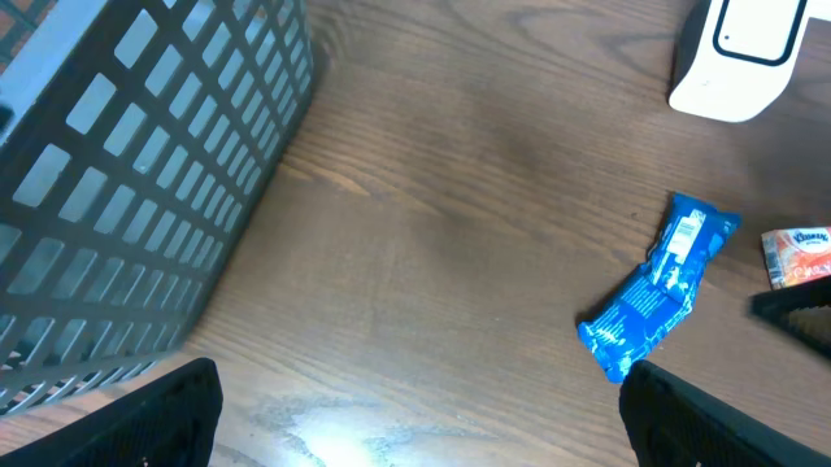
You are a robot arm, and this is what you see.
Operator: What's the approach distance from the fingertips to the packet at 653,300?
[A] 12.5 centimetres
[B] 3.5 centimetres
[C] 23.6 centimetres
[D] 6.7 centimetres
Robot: C
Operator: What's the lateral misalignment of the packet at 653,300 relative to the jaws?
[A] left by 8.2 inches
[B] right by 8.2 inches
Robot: B
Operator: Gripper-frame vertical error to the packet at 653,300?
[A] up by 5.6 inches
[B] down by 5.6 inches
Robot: B
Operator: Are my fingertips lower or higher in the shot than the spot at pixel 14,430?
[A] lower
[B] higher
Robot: B
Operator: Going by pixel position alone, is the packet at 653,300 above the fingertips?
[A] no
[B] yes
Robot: B
